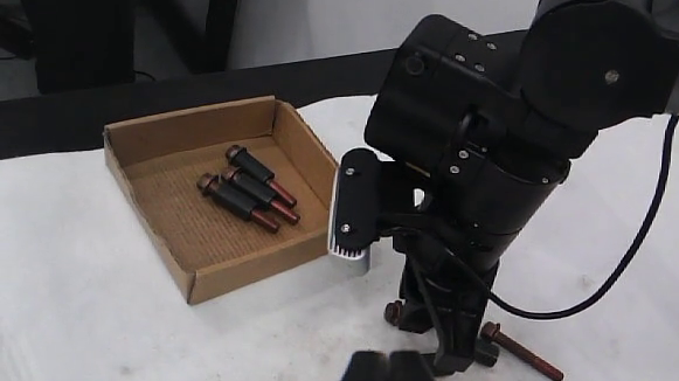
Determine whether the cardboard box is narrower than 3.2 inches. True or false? false
